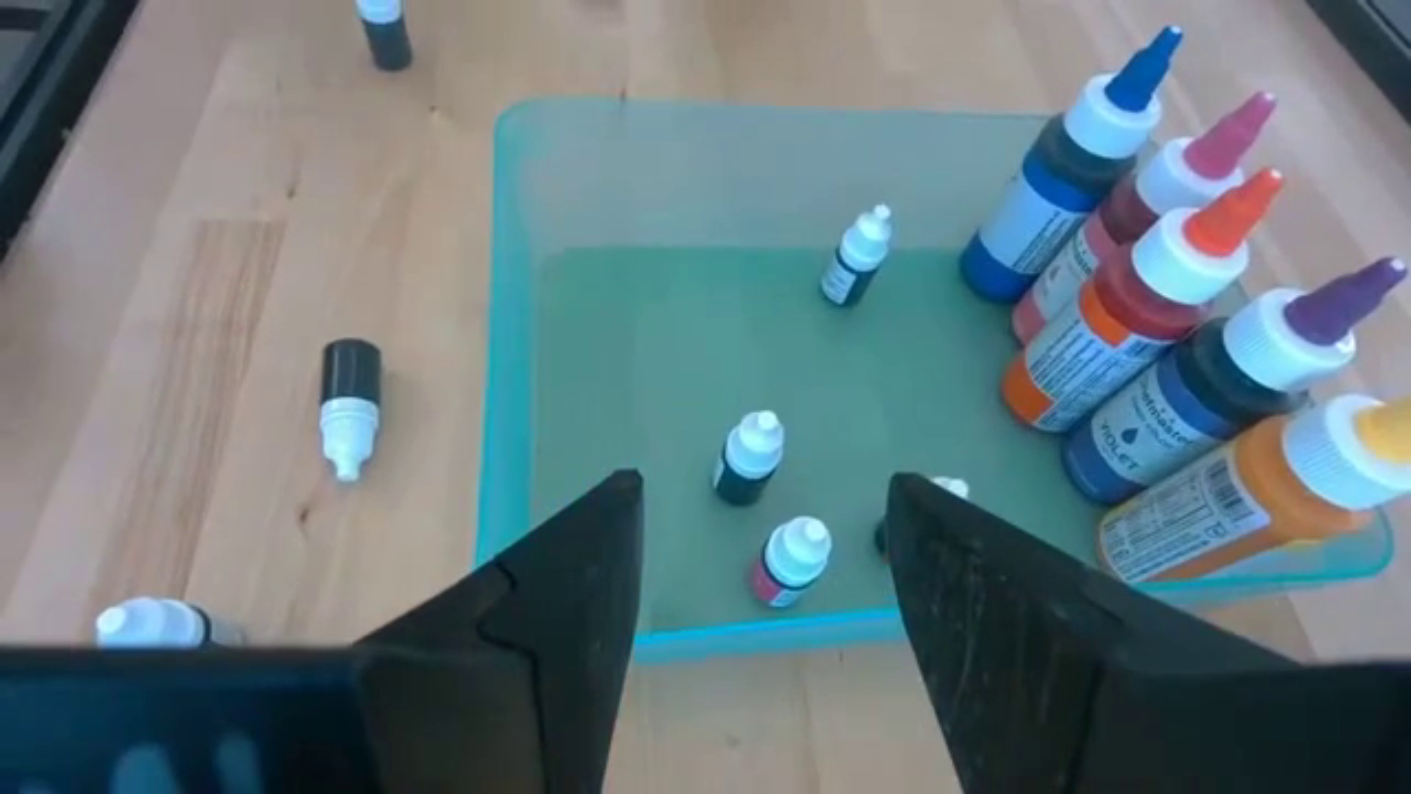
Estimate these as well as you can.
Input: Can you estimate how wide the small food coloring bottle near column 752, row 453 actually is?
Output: 1.8 centimetres
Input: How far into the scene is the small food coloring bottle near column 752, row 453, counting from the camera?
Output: 22.3 centimetres
